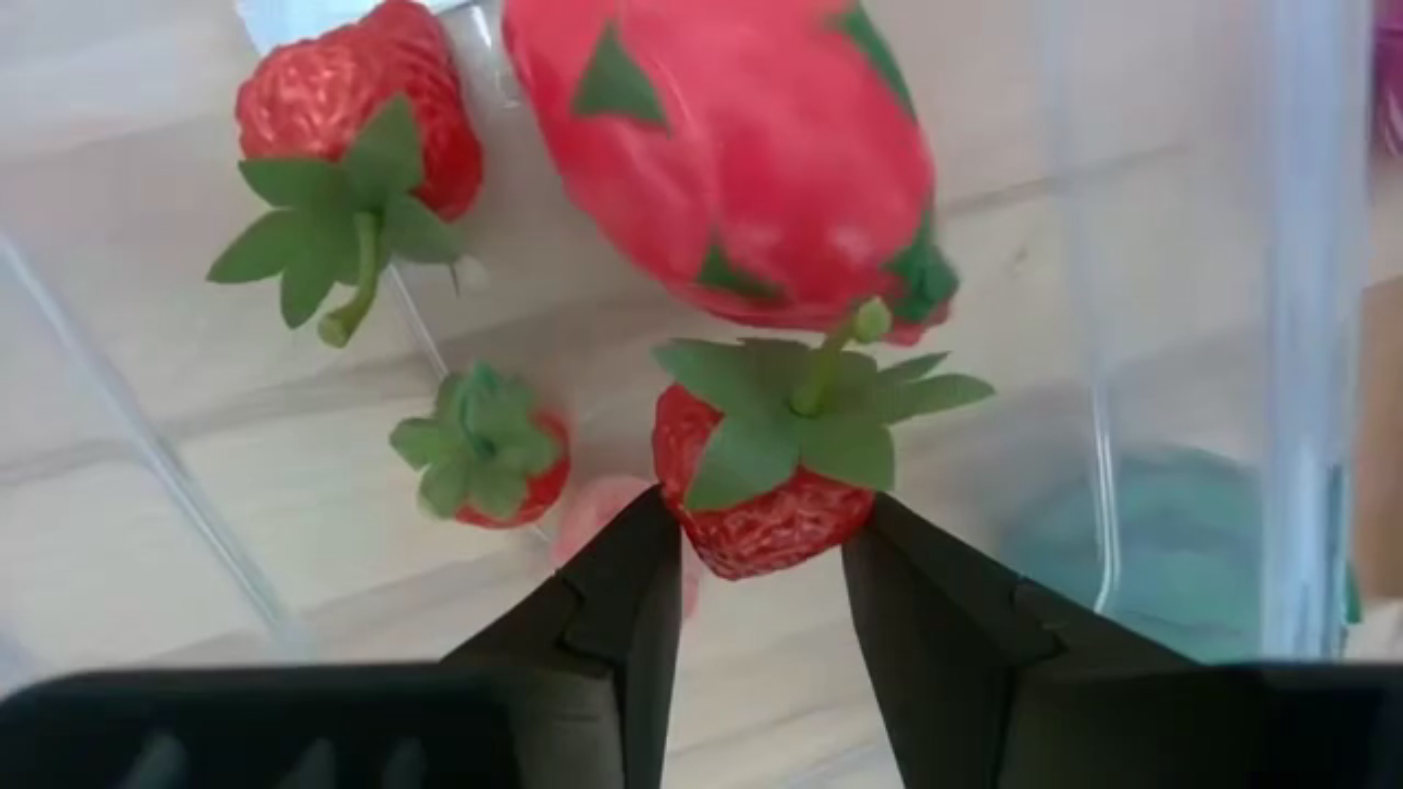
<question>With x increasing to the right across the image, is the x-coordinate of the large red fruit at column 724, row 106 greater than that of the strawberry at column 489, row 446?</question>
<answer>yes</answer>
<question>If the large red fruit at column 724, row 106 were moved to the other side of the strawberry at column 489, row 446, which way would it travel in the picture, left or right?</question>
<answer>left</answer>
